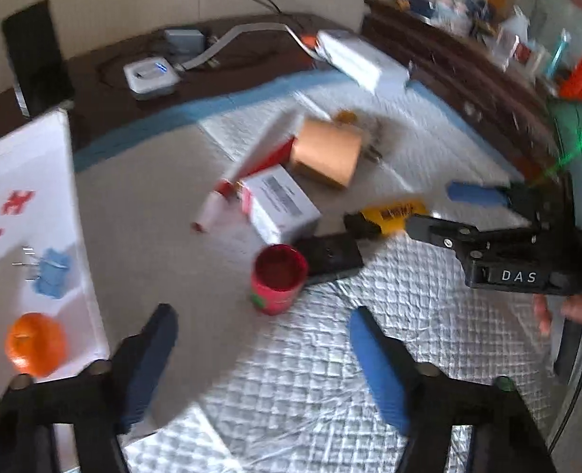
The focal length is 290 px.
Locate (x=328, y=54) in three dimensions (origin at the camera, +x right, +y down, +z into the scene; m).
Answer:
(0.064, -0.282, 0.393)

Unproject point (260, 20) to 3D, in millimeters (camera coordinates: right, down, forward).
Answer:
(-56, -484, 526)

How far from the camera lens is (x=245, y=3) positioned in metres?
0.530

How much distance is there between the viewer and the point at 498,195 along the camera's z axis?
20.0 centimetres

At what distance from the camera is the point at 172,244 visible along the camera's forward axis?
0.631 ft

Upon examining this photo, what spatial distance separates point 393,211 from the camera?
0.225 metres

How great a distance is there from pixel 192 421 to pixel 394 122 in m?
0.360

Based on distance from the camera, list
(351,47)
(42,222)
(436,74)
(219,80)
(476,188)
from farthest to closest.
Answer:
1. (436,74)
2. (351,47)
3. (219,80)
4. (476,188)
5. (42,222)

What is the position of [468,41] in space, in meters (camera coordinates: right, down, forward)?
(0.529, -0.556, 0.592)

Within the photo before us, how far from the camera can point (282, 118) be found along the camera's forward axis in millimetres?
290

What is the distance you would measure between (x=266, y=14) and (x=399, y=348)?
0.759 meters

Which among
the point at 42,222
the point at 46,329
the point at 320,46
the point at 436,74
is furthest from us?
the point at 436,74

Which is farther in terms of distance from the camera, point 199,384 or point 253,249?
point 253,249

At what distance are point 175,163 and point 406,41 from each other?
80.3cm

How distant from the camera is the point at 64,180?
0.207m

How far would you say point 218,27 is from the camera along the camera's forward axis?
0.472 metres

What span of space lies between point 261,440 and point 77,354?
0.402 feet

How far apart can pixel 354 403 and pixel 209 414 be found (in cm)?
8.5

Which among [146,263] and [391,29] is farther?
[391,29]

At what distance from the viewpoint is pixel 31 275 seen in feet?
0.505

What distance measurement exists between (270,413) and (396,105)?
0.380m

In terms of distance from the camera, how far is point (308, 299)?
18.6 centimetres
